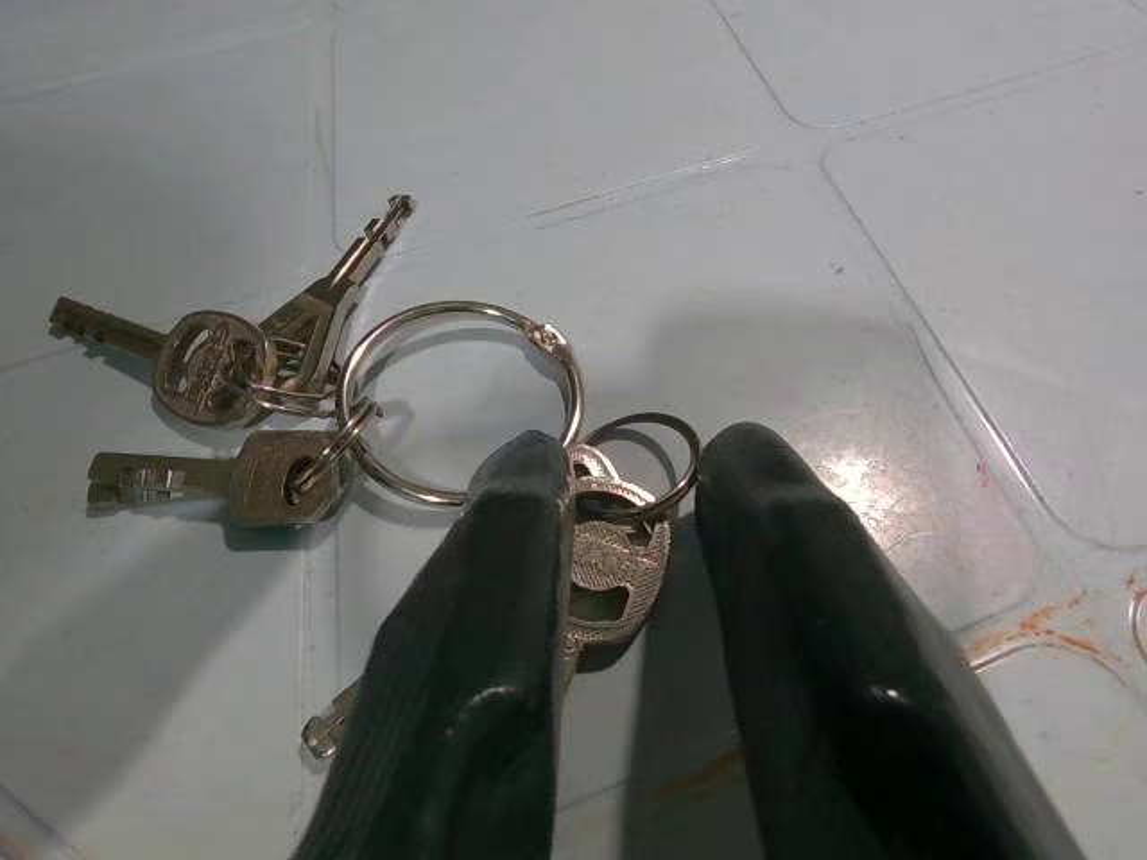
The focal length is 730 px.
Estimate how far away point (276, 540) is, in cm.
11.1
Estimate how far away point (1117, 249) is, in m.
0.131
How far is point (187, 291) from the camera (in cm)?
13.5
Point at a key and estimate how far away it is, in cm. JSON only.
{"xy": [253, 479], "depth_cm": 10.7}
